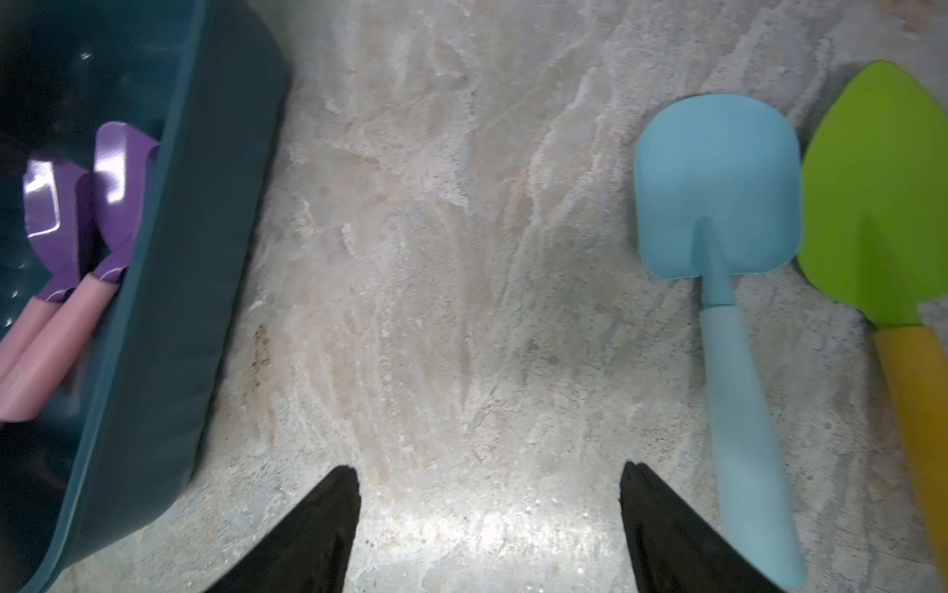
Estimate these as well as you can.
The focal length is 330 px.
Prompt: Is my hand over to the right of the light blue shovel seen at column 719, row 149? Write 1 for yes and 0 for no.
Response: 0

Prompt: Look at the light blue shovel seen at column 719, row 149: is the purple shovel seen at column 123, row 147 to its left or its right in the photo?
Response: Left

